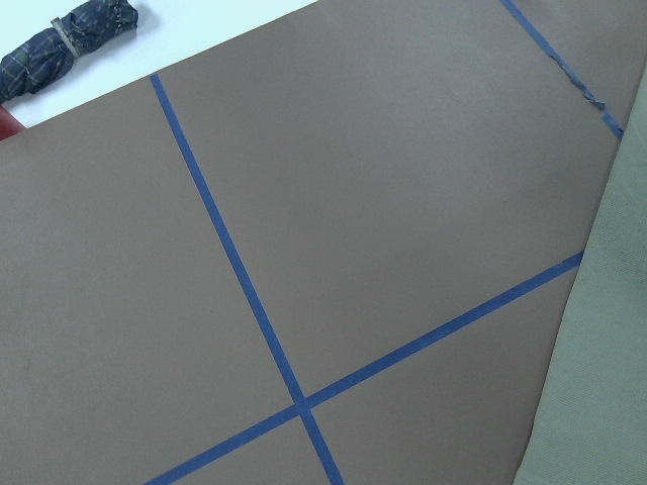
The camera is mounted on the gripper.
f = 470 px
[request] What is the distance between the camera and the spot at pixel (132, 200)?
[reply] ~48.3 cm
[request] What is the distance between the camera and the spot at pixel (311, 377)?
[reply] ~41.2 cm
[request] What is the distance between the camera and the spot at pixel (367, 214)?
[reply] ~46.2 cm
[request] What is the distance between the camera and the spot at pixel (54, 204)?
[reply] ~48.7 cm
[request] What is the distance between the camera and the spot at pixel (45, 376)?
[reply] ~42.6 cm
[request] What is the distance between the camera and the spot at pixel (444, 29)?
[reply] ~53.2 cm
